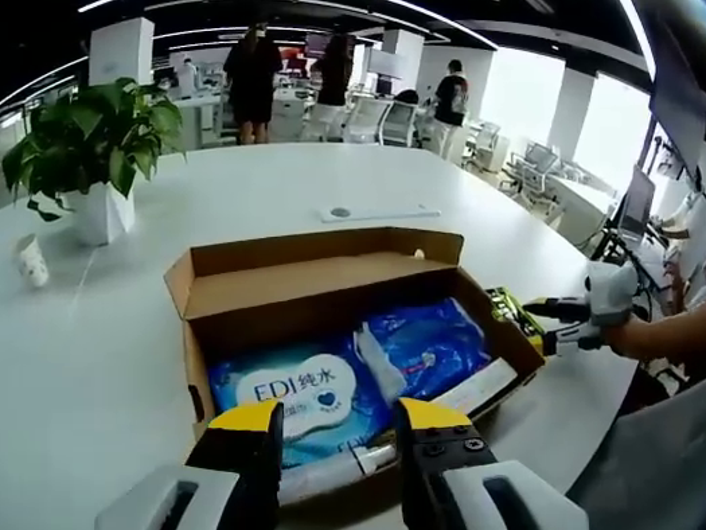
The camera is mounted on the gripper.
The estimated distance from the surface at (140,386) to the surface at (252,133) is 2.918 m.
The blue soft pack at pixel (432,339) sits 0.273 m from the camera.
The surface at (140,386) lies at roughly 0.217 m from the camera.
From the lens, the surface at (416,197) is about 0.712 m away.
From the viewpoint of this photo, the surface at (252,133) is 2.590 m away.
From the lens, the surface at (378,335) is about 0.259 m away.
